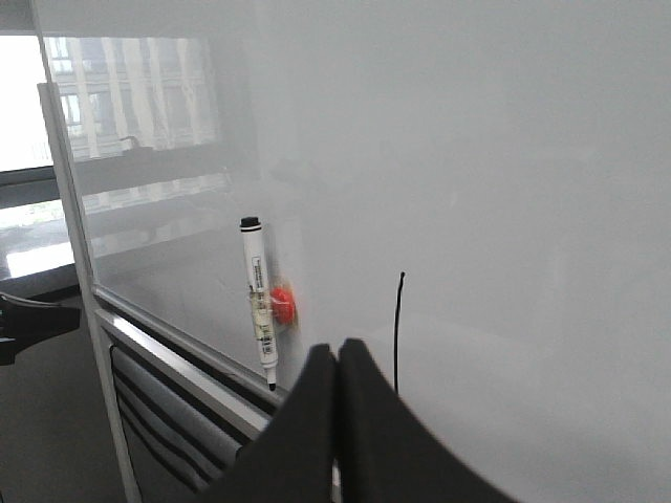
Depth-wise, of the spot at pixel (448, 438) and the spot at pixel (462, 190), the nearer is the spot at pixel (462, 190).
In this image, the depth of the spot at pixel (585, 467) is roughly 24 centimeters.
For the spot at pixel (187, 44) versus the spot at pixel (243, 389), the deeper object is the spot at pixel (243, 389).
Measured from the camera, the spot at pixel (150, 363) is 70 centimeters away.
The range from the camera to the spot at pixel (643, 135) is 19 centimeters.
In the real scene, the spot at pixel (150, 363) and the spot at pixel (243, 389) are separated by 26 centimeters, point to point.
